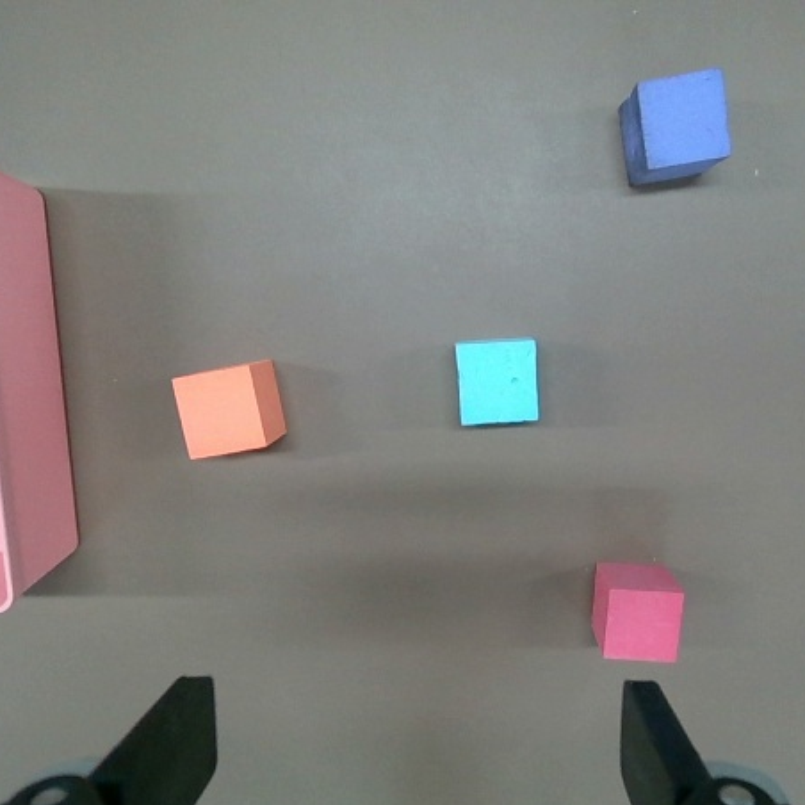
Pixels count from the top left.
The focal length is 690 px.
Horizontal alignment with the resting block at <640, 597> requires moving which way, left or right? Right.
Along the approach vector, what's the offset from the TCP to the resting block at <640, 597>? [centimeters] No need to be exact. 36 centimeters.
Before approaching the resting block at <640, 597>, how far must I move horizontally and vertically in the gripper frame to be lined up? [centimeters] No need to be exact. Right 14 centimeters, then down 9 centimeters.
